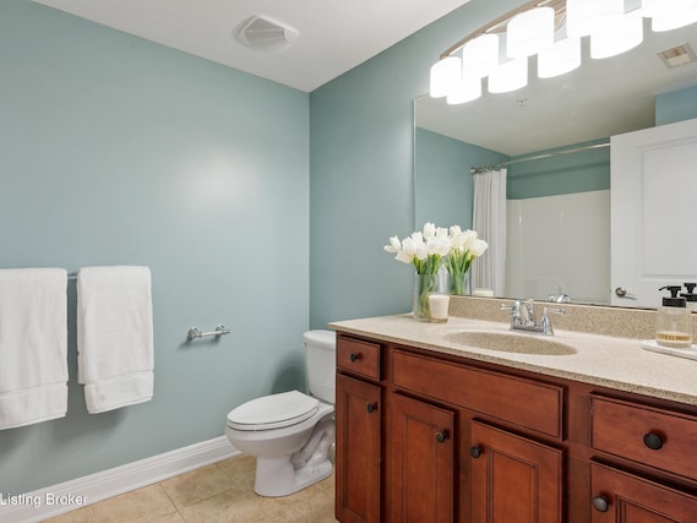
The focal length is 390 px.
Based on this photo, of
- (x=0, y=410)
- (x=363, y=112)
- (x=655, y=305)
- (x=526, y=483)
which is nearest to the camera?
(x=526, y=483)

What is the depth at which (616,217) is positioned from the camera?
4.60ft

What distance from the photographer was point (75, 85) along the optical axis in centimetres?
187

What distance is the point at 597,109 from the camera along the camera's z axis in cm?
147

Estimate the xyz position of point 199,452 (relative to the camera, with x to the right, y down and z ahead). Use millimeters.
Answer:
(-850, 1085, 2224)

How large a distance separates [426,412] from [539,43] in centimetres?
138

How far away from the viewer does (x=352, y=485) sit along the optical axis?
1.56m

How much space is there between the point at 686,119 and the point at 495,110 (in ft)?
2.23

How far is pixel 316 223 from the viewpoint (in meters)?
2.66

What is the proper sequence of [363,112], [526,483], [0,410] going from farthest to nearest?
[363,112]
[0,410]
[526,483]

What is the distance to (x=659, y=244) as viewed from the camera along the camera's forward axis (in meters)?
1.31

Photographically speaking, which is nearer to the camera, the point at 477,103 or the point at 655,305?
the point at 655,305

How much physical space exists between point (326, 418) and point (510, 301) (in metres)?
1.16

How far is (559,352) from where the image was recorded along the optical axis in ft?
4.32

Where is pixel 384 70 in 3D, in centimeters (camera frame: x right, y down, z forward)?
(20, -106, 220)

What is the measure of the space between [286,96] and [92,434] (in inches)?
87.9

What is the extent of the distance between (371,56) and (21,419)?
8.01 ft

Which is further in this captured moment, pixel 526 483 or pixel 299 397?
pixel 299 397

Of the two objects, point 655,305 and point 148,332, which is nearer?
point 655,305

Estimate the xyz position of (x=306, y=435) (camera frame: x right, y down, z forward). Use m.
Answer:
(-0.21, 0.86, 1.95)

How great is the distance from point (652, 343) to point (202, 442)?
219 centimetres

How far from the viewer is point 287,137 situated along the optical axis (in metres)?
2.62

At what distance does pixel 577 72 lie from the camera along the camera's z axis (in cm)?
151
